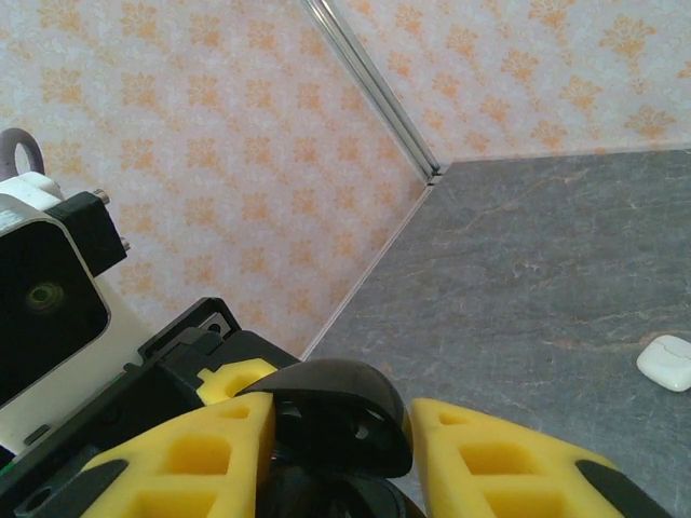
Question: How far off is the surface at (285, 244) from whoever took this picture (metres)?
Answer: 0.778

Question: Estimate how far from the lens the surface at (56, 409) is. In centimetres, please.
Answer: 12.8

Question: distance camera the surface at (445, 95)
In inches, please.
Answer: 29.3

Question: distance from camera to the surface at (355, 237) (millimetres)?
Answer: 861

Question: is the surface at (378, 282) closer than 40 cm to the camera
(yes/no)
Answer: no

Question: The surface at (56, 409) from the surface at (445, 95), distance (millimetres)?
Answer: 745

